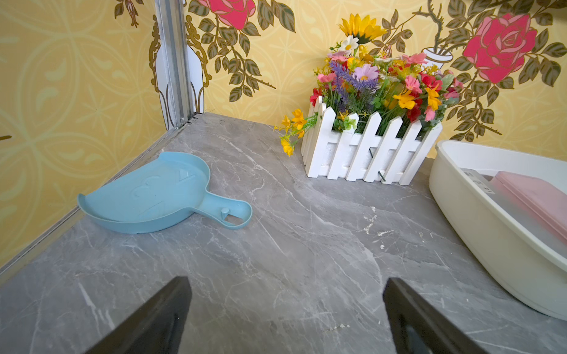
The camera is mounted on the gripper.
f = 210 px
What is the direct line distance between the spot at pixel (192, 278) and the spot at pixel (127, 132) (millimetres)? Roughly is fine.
302mm.
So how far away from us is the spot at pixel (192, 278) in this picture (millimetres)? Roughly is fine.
207mm.
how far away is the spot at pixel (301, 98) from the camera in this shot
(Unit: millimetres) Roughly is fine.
489mm.
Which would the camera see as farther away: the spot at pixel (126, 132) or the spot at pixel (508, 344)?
The spot at pixel (126, 132).
